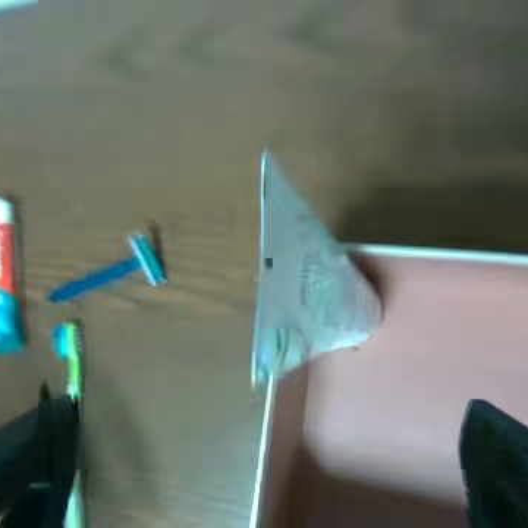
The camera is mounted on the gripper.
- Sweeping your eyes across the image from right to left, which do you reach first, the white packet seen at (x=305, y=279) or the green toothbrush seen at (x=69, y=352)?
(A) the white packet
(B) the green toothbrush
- A
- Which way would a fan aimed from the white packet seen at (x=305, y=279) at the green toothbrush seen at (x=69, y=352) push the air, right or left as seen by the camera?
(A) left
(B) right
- A
